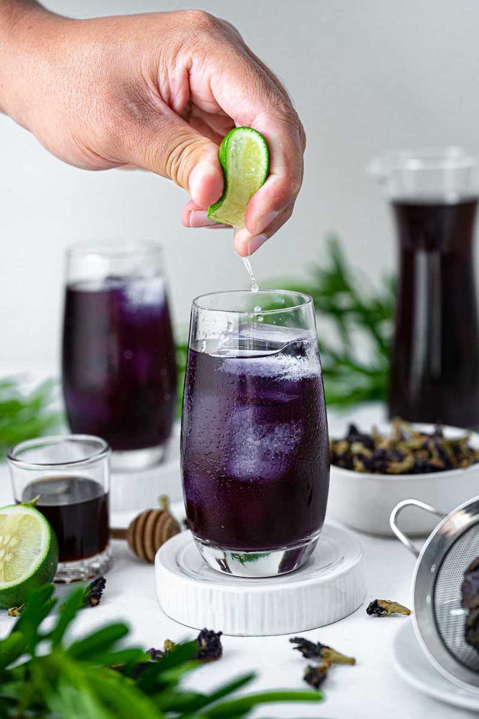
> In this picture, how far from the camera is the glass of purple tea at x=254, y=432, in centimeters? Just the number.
58.1
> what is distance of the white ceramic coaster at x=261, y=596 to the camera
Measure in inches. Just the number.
23.0
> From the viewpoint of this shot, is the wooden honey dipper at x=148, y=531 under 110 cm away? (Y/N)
Y
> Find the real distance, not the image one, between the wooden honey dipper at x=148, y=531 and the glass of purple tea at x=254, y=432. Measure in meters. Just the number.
0.115
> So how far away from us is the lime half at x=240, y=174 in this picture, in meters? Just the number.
0.597
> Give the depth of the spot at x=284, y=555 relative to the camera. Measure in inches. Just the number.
23.5
